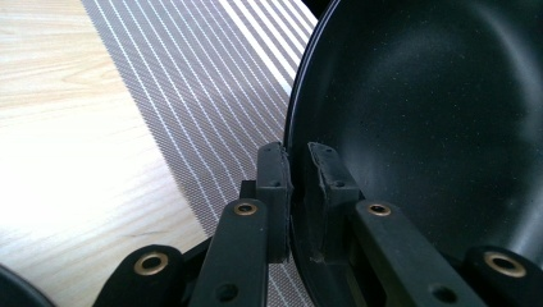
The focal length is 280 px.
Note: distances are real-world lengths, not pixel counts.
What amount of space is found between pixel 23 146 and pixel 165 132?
0.088m

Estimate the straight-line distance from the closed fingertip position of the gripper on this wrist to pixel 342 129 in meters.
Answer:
0.046

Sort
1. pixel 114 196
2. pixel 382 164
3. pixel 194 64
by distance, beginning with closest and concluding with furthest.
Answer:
1. pixel 382 164
2. pixel 114 196
3. pixel 194 64

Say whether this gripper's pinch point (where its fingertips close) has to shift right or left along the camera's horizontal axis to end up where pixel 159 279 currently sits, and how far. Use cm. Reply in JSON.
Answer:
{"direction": "left", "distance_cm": 3.1}

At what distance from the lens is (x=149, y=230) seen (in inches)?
7.13

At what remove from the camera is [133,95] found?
22.8 cm

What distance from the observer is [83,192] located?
0.579ft

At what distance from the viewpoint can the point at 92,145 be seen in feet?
0.637

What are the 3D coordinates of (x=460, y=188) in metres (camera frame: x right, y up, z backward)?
(0.119, -0.022, -0.174)

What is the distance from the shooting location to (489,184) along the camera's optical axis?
0.579ft

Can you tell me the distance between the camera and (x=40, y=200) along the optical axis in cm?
16.5

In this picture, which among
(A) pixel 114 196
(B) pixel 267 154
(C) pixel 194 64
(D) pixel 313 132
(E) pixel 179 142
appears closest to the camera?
(B) pixel 267 154

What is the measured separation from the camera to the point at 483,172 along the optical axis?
176 millimetres

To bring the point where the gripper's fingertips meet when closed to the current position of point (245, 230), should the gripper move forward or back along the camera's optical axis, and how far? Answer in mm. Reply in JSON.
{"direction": "back", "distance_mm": 49}

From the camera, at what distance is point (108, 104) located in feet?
0.705

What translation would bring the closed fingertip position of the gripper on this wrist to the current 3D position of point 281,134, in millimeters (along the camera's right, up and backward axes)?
(0, 26, -159)

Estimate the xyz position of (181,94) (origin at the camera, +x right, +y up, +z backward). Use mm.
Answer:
(-81, 54, -249)

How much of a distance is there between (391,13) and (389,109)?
0.051 m

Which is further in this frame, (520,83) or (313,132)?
(520,83)

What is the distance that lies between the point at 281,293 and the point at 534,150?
191 millimetres

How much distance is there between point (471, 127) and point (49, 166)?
0.269 m

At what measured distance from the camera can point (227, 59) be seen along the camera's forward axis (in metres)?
0.297

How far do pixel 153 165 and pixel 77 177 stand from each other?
0.047 m

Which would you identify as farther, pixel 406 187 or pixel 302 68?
pixel 406 187

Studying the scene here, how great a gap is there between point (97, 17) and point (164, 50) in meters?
0.064

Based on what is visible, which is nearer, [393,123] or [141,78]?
[393,123]

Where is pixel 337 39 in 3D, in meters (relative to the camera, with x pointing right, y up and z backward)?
(0.030, 0.053, -0.128)
